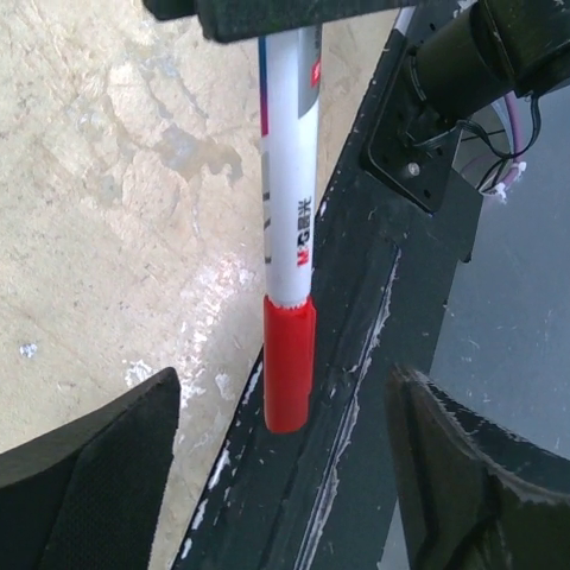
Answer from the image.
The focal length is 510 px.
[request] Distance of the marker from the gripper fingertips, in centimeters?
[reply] 9.4 centimetres
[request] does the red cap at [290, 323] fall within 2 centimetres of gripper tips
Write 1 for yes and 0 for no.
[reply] 0
